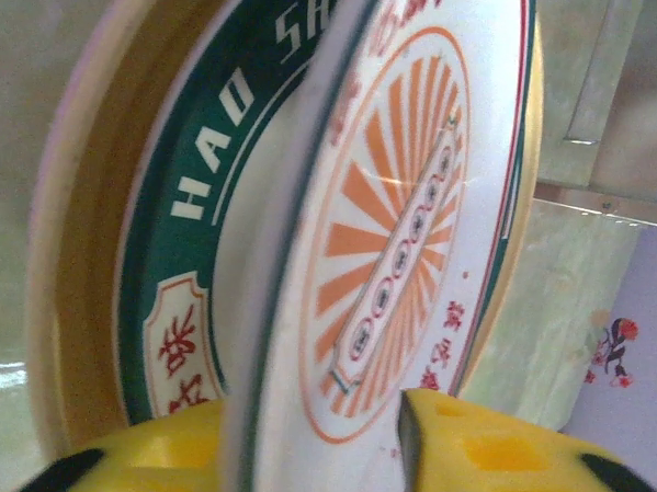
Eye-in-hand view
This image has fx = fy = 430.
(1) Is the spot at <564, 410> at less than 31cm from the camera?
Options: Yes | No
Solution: No
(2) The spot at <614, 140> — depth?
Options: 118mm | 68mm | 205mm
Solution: 205mm
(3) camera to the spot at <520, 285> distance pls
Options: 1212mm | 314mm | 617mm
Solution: 314mm
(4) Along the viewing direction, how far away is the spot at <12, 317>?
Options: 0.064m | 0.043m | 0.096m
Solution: 0.096m
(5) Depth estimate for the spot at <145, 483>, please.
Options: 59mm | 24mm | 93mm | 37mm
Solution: 59mm
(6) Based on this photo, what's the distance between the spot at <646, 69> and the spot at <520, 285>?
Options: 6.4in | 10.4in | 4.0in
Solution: 6.4in
